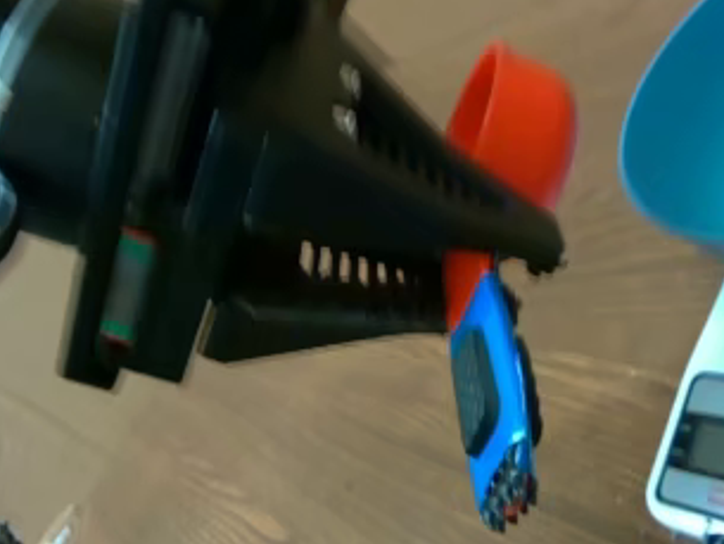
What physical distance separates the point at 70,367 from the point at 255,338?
4.1 cm

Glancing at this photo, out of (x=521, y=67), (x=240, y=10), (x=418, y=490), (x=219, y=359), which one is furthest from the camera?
(x=418, y=490)

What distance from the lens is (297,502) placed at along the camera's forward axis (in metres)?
0.532

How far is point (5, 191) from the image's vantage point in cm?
14.7

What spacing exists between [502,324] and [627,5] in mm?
538

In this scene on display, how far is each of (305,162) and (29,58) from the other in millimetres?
53

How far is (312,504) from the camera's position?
517mm

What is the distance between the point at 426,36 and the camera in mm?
895

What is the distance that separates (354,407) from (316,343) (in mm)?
391

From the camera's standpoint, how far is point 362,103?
6.78 inches

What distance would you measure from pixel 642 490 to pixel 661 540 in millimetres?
25

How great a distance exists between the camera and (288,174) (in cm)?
13.8

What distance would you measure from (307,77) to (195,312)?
5.2cm

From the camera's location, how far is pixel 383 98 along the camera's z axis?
174mm

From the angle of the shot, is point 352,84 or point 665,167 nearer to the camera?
point 352,84

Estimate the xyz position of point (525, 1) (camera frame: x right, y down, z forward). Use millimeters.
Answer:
(160, -263, 755)

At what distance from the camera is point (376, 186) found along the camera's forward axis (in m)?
0.147

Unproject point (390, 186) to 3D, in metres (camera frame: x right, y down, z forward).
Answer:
(0.006, -0.016, 0.148)

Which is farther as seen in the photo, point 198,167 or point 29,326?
point 29,326

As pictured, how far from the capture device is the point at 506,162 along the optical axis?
18.9 cm

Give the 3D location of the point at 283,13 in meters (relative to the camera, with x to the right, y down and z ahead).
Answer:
(-0.016, -0.052, 0.156)

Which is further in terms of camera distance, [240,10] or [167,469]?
[167,469]

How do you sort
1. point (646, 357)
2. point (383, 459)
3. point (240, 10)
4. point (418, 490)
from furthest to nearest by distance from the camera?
point (383, 459) → point (418, 490) → point (646, 357) → point (240, 10)
